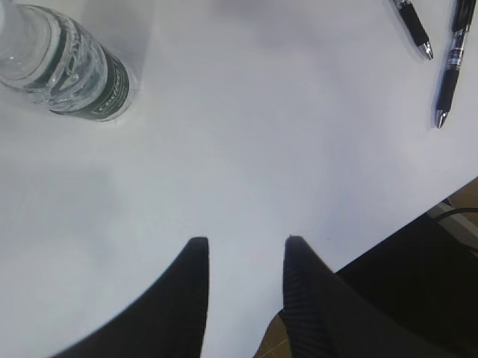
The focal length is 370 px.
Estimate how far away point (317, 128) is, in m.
0.35
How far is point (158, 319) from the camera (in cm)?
7.4
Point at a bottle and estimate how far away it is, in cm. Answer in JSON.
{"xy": [54, 63], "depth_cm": 21.3}
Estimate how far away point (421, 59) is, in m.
0.35
